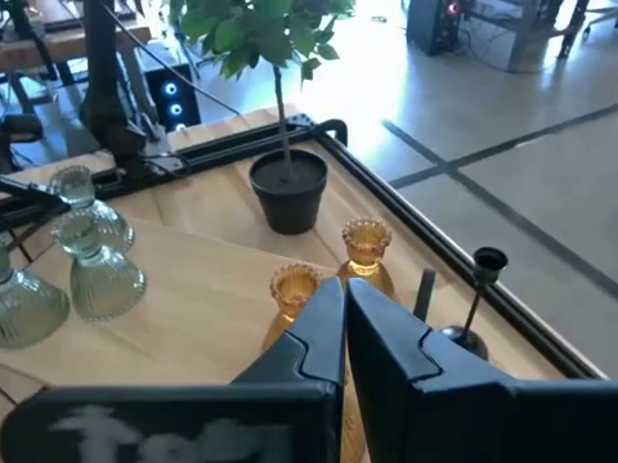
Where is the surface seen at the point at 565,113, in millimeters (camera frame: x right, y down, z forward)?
(1667, -765, 2699)

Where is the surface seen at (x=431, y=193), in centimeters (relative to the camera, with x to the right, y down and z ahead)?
(62.2, -19.3, 213.3)

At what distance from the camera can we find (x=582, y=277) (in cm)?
170.3

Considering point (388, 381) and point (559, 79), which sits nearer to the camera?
point (388, 381)

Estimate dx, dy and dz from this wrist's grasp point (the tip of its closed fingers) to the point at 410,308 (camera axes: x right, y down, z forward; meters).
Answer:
(0.125, 0.085, 0.461)

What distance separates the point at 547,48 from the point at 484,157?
1.805 metres

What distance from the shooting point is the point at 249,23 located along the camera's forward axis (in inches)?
16.35

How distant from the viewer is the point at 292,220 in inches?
25.71

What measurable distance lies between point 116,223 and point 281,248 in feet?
0.880

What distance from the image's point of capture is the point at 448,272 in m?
0.615

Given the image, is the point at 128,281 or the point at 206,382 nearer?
the point at 206,382

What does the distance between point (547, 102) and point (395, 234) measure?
2.754 m

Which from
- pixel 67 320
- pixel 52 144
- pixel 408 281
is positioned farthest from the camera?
pixel 52 144

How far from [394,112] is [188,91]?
4.290 ft

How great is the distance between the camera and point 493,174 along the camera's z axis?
2.239m

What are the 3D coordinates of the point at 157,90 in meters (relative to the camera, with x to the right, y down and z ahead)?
(-0.830, -0.774, 2.310)

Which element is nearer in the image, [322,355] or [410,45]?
[322,355]

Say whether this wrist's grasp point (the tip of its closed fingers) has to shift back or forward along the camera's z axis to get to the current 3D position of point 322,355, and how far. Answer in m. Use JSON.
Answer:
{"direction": "back", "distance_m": 0.042}

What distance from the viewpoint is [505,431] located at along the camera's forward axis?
4.0cm

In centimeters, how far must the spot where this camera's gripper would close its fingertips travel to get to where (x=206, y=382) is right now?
28.5

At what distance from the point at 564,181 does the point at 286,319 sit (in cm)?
232.1

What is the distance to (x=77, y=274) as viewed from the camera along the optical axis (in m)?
0.383

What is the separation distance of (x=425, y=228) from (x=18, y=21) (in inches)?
61.60

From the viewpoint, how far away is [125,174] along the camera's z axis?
0.776 meters

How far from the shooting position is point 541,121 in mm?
2641

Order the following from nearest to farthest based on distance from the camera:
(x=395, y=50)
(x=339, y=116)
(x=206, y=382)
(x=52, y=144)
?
(x=206, y=382)
(x=52, y=144)
(x=339, y=116)
(x=395, y=50)

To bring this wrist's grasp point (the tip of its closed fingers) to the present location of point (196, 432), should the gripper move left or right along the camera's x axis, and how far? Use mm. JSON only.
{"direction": "left", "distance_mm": 21}
